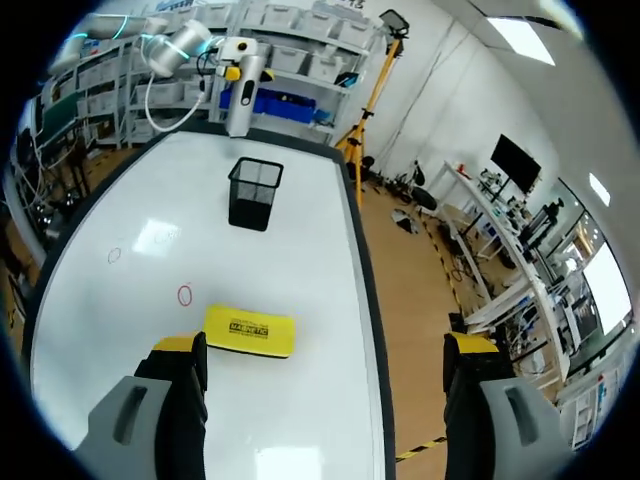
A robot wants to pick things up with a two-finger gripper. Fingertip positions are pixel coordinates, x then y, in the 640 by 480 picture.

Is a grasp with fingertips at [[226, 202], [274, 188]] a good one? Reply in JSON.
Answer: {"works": false, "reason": "finger_hits_object"}

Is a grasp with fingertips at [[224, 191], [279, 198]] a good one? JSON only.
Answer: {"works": true}

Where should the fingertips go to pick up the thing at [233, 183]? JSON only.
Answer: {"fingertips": [[226, 185], [280, 193]]}

